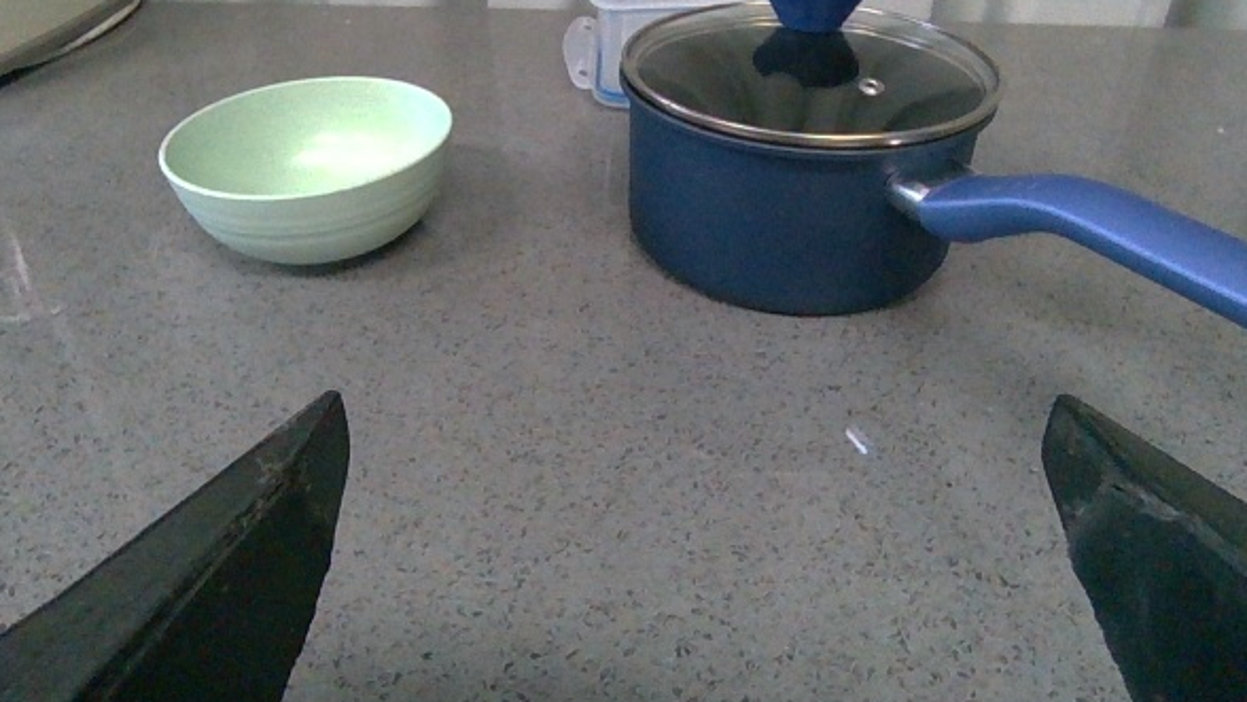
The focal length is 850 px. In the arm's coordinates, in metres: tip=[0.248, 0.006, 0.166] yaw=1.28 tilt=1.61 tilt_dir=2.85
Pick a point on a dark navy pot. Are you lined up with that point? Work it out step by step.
Dark navy pot: at (813, 162)
Going straight down, the gripper lands: below the picture
Offset right in the picture ≈ 0.065 m
Offset up in the picture ≈ 0.211 m
Picture right, in the arm's axes = (cos(yaw), sin(yaw)) = (cos(1.28), sin(1.28)) = (0.287, 0.958)
Picture up, in the arm's axes = (-sin(yaw), cos(yaw)) = (-0.958, 0.287)
Move = offset right * picture right + offset up * picture up = 0.065 * (0.287, 0.958) + 0.211 * (-0.958, 0.287) = (-0.183, 0.123) m
New position = tip + move = (0.248, 0.006) + (-0.183, 0.123) = (0.065, 0.129) m
Distance to move = sqrt((-0.183)^2 + 0.123^2) = 0.220 m
Lined up (within 0.02 m)? 0.220 >= 0.02, so no
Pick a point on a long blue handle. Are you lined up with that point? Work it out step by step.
Long blue handle: at (1110, 244)
Going straight down, the gripper lands: below the picture
Offset right in the picture ≈ 0.139 m
Offset up in the picture ≈ 0.141 m
Picture right, in the arm's axes = (cos(yaw), sin(yaw)) = (cos(1.28), sin(1.28)) = (0.287, 0.958)
Picture up, in the arm's axes = (-sin(yaw), cos(yaw)) = (-0.958, 0.287)
Move = offset right * picture right + offset up * picture up = 0.139 * (0.287, 0.958) + 0.141 * (-0.958, 0.287) = (-0.095, 0.174) m
New position = tip + move = (0.248, 0.006) + (-0.095, 0.174) = (0.153, 0.180) m
Distance to move = sqrt((-0.095)^2 + 0.174^2) = 0.198 m
Lined up (within 0.02 m)? 0.198 >= 0.02, so no
